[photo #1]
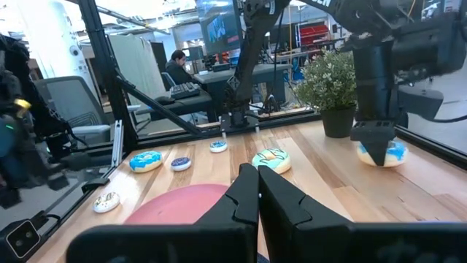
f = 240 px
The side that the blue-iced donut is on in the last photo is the left.
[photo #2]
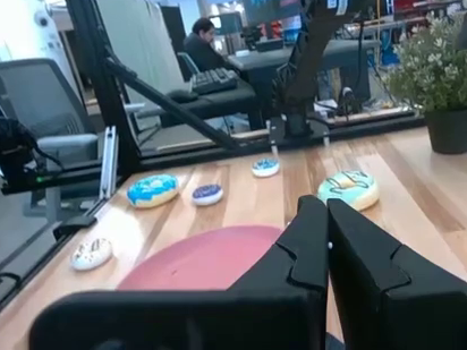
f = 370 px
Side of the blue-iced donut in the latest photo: left.
